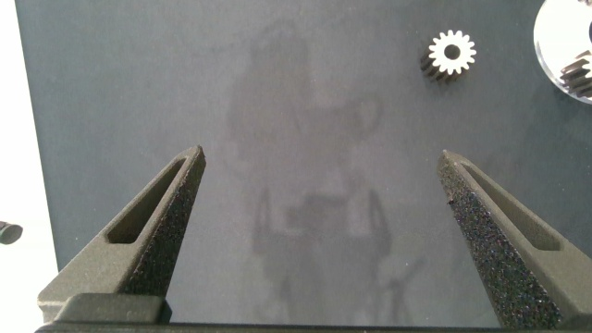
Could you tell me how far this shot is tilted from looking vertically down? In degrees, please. 5
